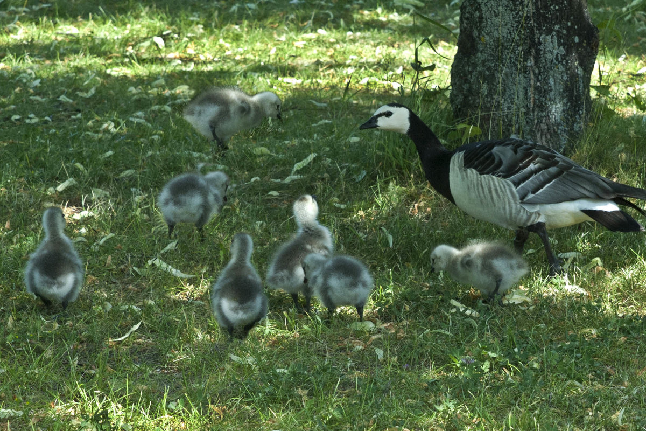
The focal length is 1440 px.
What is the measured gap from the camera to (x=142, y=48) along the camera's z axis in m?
22.8

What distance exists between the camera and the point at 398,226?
41.8ft

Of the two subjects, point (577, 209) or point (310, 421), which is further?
point (577, 209)

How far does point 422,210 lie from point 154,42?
10.5 m

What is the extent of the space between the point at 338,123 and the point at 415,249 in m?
5.14

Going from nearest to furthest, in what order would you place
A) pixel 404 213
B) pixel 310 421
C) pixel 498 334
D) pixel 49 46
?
pixel 310 421 → pixel 498 334 → pixel 404 213 → pixel 49 46

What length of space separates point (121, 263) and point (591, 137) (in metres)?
4.90

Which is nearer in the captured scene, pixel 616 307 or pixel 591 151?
pixel 616 307

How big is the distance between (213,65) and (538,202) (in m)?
11.5

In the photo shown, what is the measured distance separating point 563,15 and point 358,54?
970 centimetres

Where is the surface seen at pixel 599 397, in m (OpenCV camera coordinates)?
(1.55, 1.02, 8.09)

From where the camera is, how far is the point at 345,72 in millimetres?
21344

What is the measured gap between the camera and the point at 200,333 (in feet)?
32.4

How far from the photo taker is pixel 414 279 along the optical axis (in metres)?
11.4

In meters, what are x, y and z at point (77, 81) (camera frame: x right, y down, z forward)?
(-3.41, -1.86, 20.08)

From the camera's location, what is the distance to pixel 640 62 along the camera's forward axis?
70.9 ft

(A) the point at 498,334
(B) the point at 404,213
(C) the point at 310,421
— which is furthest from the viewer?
(B) the point at 404,213

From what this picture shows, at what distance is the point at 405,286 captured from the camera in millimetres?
11008

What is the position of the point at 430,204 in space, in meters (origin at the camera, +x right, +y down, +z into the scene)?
(1.03, -0.10, 13.80)

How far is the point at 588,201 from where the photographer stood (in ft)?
36.7

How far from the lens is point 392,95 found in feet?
63.8

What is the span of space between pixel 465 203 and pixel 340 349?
2.63 meters

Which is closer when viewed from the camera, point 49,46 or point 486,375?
point 486,375
